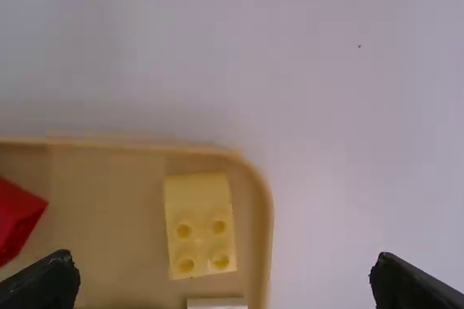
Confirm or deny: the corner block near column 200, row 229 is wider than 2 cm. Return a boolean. True
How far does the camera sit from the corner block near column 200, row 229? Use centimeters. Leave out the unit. 15.3
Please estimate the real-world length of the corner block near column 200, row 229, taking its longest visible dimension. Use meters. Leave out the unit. 0.049
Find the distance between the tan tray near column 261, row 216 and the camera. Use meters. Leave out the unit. 0.172
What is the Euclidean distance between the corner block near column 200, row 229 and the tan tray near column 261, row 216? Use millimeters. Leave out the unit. 37
